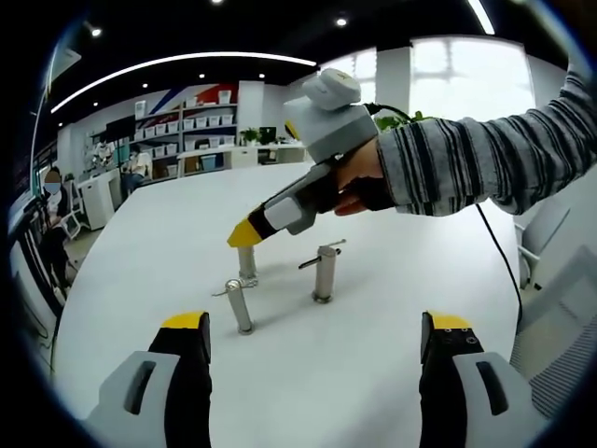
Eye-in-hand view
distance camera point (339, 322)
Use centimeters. 19.0
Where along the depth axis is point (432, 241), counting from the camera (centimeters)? 35.8
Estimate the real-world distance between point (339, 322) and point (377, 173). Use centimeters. 15.1
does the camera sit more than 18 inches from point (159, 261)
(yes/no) No.
